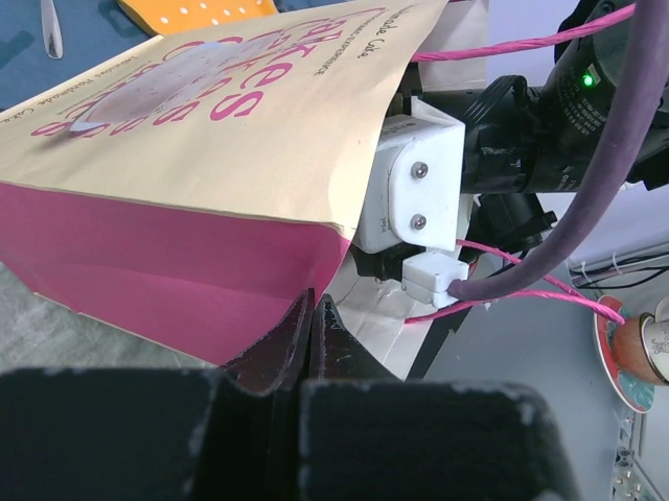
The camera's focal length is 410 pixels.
Figure out the depth difference between the bag near (209, 136) and the closer pixel (492, 414)
A) 0.125 metres
B) 0.223 metres
A) 0.125 metres
